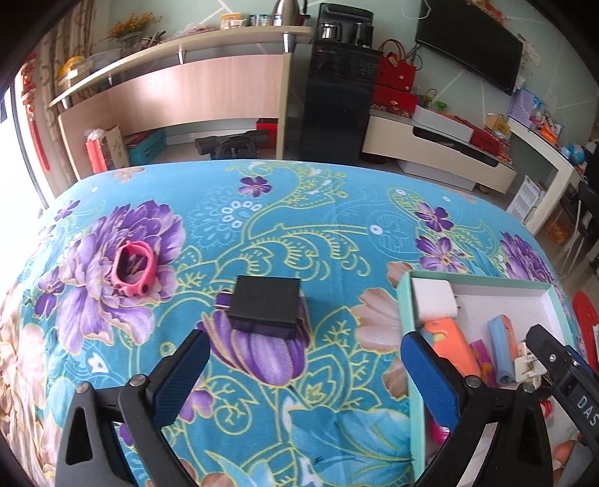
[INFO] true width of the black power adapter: 4.4 cm.
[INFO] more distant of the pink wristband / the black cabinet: The black cabinet.
